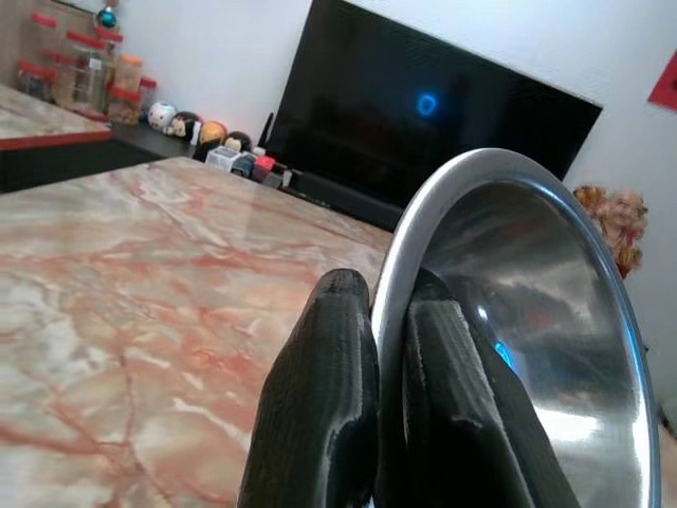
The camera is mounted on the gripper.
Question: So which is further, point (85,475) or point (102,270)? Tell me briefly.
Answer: Point (102,270).

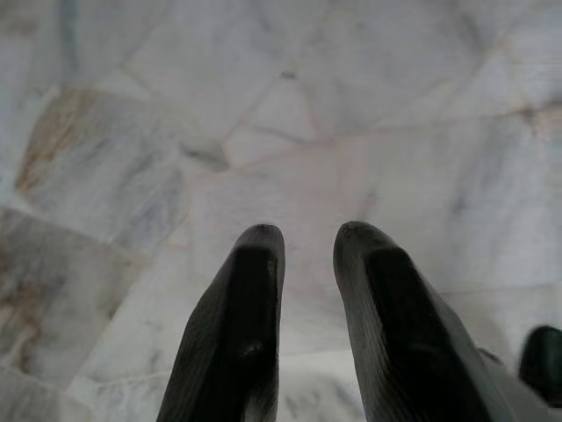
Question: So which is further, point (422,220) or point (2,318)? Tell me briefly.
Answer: Point (2,318).

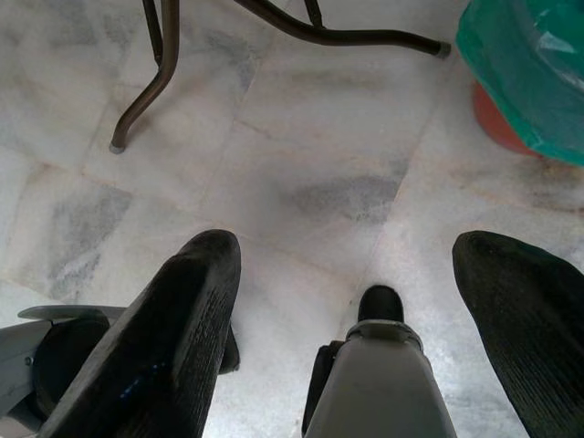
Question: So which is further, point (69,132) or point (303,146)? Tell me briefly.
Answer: Point (69,132).

